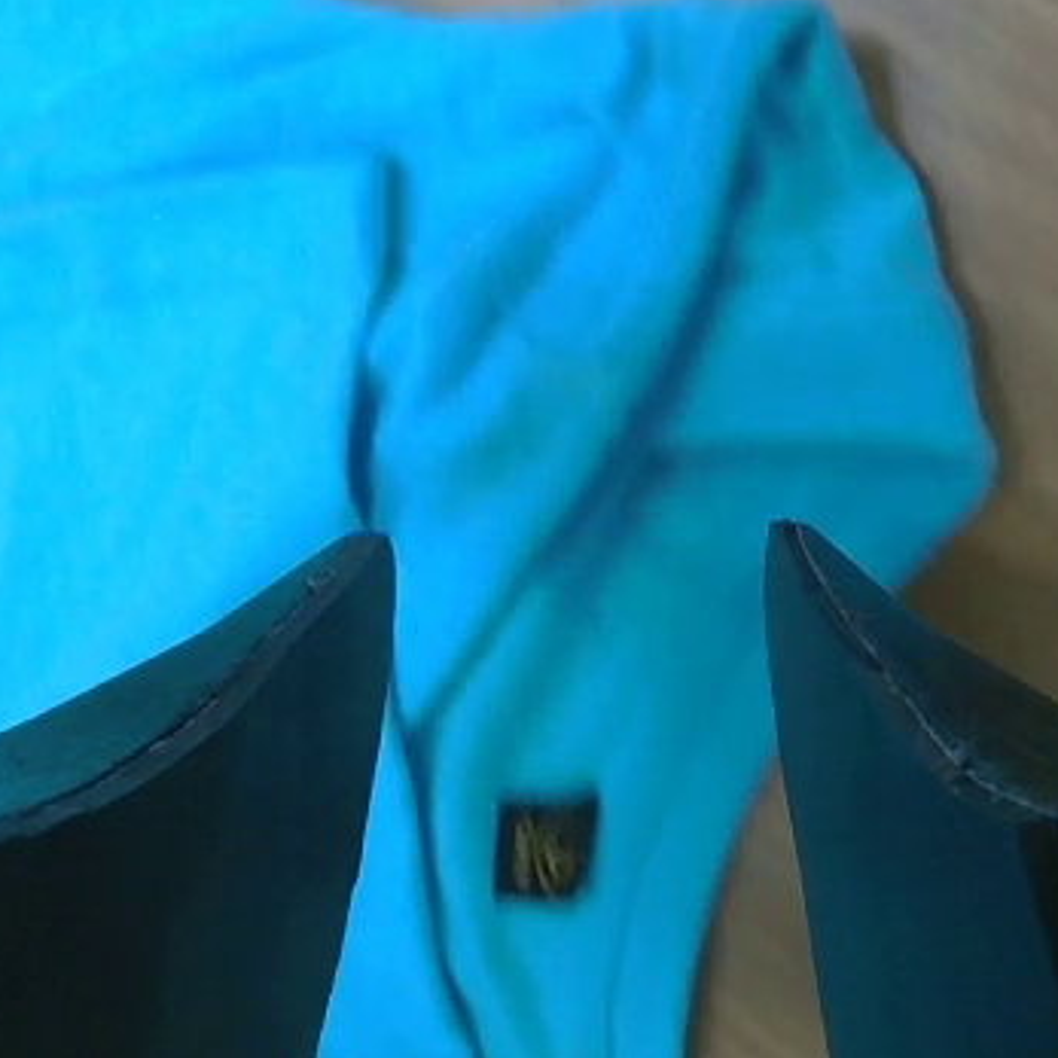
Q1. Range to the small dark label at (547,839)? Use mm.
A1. 198

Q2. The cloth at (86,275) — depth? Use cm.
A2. 22

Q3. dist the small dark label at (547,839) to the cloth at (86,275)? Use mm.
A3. 130

